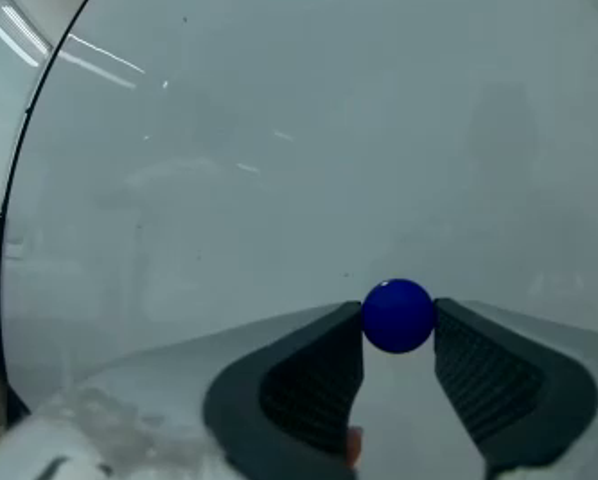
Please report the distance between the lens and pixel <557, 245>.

Around 0.136 metres

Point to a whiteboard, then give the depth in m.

<399, 110>, 0.176 metres

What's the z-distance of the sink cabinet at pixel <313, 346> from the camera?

The camera can't see the sink cabinet from here.

